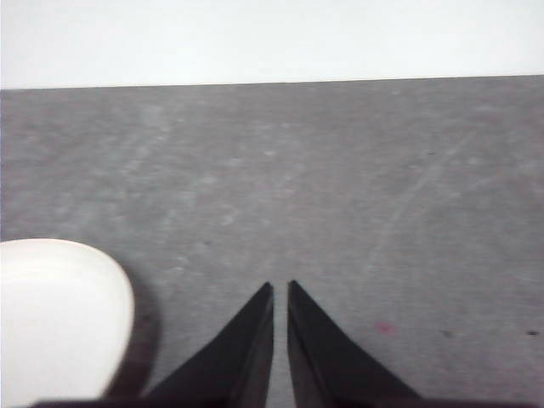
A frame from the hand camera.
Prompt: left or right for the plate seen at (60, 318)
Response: left

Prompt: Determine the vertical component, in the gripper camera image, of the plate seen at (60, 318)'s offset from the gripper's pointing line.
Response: 0.095 metres down

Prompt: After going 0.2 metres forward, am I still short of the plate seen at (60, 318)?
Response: no

